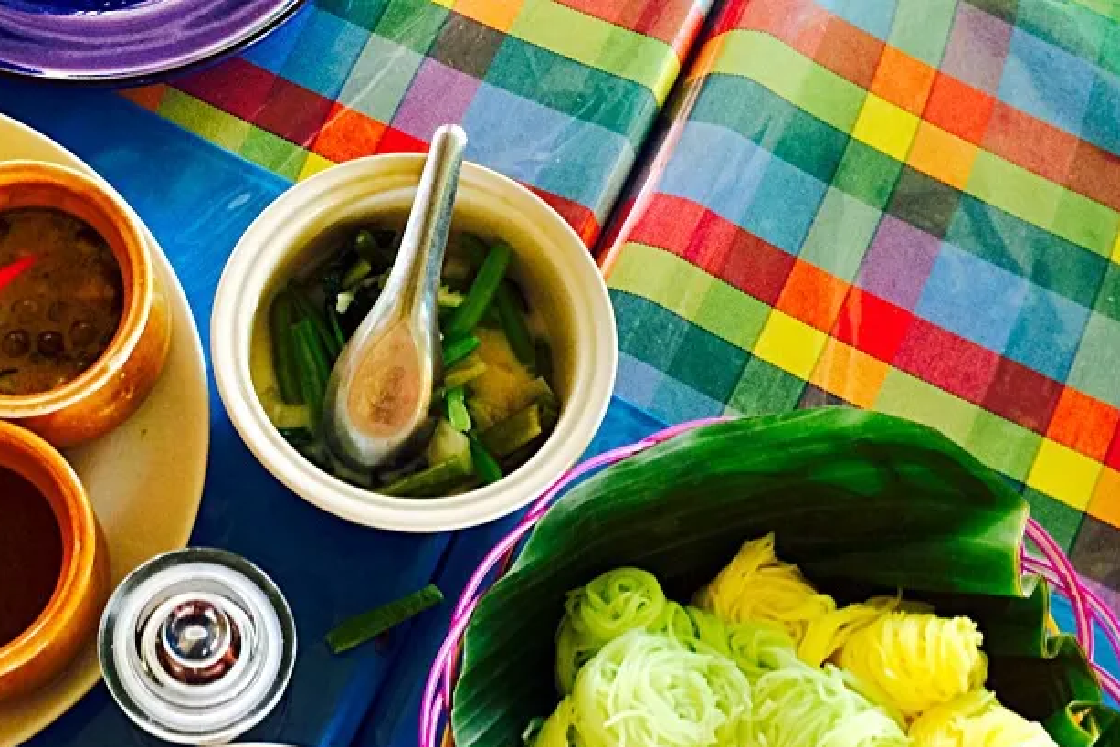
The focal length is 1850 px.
Nearer to camera: pixel (216, 636), or pixel (645, 234)? pixel (216, 636)
Find the depth of the bowl of pickled vegetable at (485, 342). Use metres. Leave out the unit. 0.694
Distance of pixel (424, 596) from the lens? Use metres. Leave out the unit. 0.682
Could you work out the distance between the bowl of pickled vegetable at (485, 342) and pixel (424, 596)? Use metres. Leave out the unit. 0.098
How far does the camera sit from pixel (196, 103)? Use metres. Leave out the unit. 0.765
